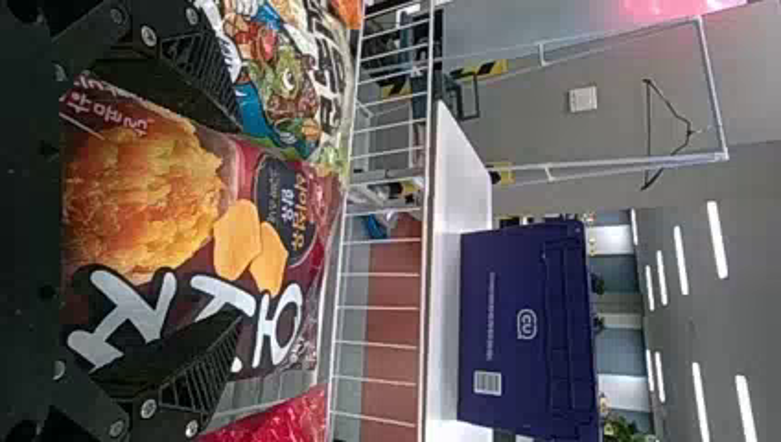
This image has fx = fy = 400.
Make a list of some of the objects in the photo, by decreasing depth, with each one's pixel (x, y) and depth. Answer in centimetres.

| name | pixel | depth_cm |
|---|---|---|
| dark blue plastic crate | [527, 365] | 95.8 |
| colorful cartoon snack bag | [288, 61] | 26.2 |

